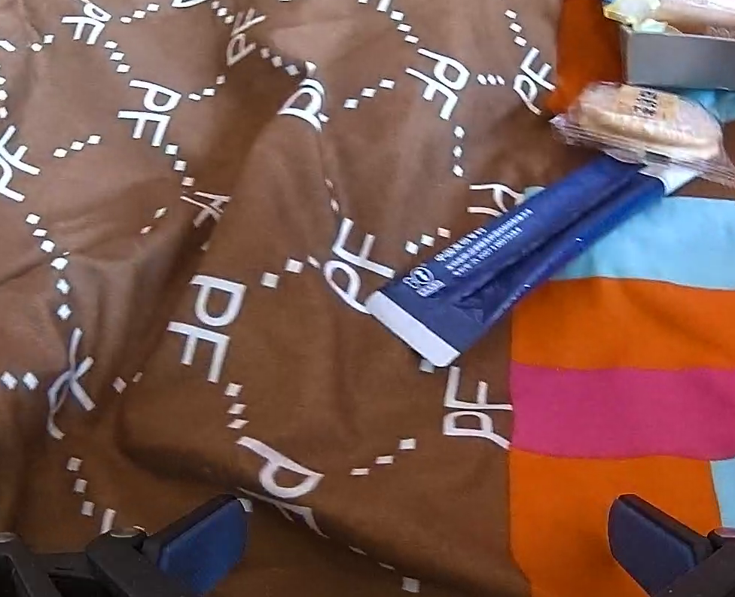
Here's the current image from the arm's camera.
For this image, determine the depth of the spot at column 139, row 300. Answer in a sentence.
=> From where the picture was taken, the spot at column 139, row 300 is about 19.5 cm away.
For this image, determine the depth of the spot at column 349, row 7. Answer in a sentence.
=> From where the picture was taken, the spot at column 349, row 7 is about 25.2 cm away.
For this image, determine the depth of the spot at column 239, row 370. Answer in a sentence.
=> From where the picture was taken, the spot at column 239, row 370 is about 17.8 cm away.
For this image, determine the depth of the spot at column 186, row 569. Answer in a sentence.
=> From where the picture was taken, the spot at column 186, row 569 is about 10.0 cm away.
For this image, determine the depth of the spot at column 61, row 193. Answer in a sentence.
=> From where the picture was taken, the spot at column 61, row 193 is about 22.2 cm away.
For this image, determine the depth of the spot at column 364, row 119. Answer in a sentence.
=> From where the picture was taken, the spot at column 364, row 119 is about 23.0 cm away.
